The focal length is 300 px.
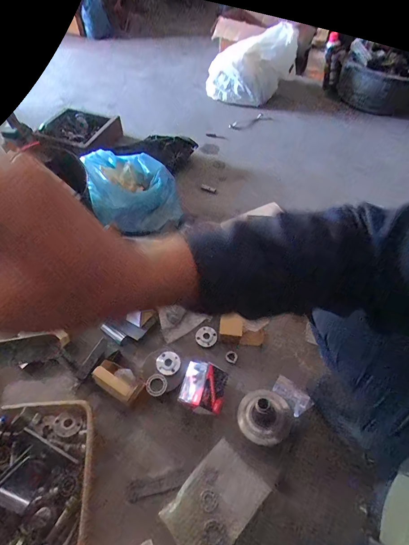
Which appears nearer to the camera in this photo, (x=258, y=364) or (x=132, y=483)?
(x=132, y=483)

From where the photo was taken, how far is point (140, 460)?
0.633m

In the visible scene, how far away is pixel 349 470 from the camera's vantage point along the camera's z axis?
0.607m

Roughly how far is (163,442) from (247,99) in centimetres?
146.2

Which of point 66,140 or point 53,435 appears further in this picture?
point 66,140

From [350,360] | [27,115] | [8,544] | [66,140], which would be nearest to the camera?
[350,360]

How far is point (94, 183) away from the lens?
82.5 centimetres

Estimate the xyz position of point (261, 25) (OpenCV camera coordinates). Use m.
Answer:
(0.253, -1.105, 1.359)

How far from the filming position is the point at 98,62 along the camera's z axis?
1627mm

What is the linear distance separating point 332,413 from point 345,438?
0.160 feet

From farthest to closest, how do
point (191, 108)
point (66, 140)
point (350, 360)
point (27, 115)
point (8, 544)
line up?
point (191, 108) → point (27, 115) → point (66, 140) → point (8, 544) → point (350, 360)

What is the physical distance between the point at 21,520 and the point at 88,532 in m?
0.133

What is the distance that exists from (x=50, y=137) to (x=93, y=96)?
372 millimetres

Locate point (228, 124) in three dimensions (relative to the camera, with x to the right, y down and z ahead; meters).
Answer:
(0.107, -0.663, 1.359)

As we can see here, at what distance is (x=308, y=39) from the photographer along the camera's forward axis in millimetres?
1491

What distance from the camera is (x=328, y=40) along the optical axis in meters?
1.404

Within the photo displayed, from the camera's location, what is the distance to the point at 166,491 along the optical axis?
1.987ft

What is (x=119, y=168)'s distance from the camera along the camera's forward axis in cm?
93.2

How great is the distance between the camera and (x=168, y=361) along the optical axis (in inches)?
28.22

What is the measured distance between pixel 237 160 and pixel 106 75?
78.5 centimetres

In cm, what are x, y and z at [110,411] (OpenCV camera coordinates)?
(-20.8, 30.7, 66.9)

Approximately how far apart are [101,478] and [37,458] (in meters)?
0.134
